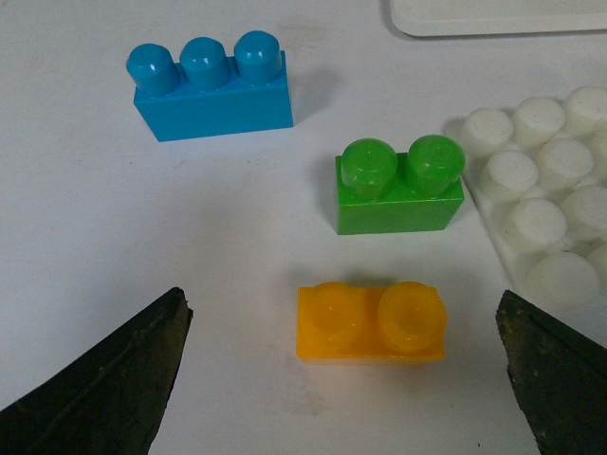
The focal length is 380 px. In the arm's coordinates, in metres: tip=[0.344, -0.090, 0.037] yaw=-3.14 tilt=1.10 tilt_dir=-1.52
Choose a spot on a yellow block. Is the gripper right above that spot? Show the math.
Yellow block: at (372, 322)
Where the gripper would land: (337, 363)
Offset right in the image: about 0.015 m
Offset up in the image: about 0.015 m
Image right, in the arm's axes = (cos(yaw), sin(yaw)) = (cos(-3.14), sin(-3.14)) = (-1.000, -0.002)
Image up, in the arm's axes = (-sin(yaw), cos(yaw)) = (0.002, -1.000)
Move = offset right * image right + offset up * image up = 0.015 * (-1.000, -0.002) + 0.015 * (0.002, -1.000) = (-0.015, -0.015) m
Goal = tip + move = (0.344, -0.090) + (-0.015, -0.015) = (0.329, -0.105) m
Length of the move = sqrt((-0.015)^2 + (-0.015)^2) = 0.021 m
Lined up (within 0.02 m)? 0.021 >= 0.02, so no
